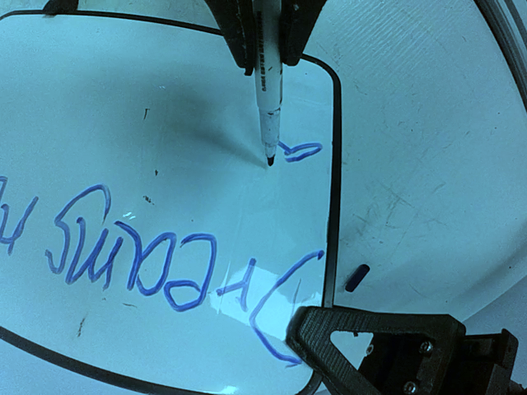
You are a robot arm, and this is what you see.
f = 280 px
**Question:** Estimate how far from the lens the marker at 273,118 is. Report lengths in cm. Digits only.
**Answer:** 11.2

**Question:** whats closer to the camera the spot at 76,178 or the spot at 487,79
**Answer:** spot at 76,178

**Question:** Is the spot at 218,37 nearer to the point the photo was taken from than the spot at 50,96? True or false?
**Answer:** False

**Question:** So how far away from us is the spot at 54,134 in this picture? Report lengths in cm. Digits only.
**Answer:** 11.4

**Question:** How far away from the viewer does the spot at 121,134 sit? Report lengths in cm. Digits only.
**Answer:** 12.5

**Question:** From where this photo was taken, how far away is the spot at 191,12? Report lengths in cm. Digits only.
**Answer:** 18.1

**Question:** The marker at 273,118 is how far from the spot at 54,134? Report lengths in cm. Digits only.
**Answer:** 11.1

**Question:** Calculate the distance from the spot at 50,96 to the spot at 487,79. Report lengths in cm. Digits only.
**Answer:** 34.4

